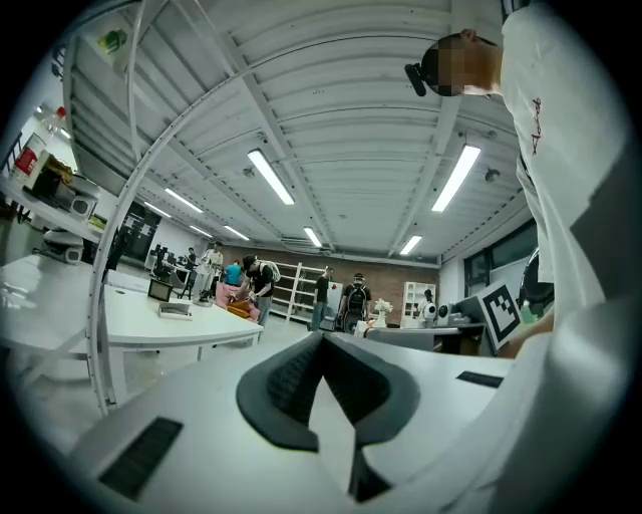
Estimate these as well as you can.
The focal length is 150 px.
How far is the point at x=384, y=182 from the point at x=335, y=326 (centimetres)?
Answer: Looks like 373.2 centimetres.
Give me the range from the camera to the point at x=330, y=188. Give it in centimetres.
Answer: About 262.1 centimetres from the camera.
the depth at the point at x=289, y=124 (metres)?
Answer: Estimated at 1.541 metres.
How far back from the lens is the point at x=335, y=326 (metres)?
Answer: Somewhere near 4.008 metres.
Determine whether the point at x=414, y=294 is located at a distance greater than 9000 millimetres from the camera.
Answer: No.
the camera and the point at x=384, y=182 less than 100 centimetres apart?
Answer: No.
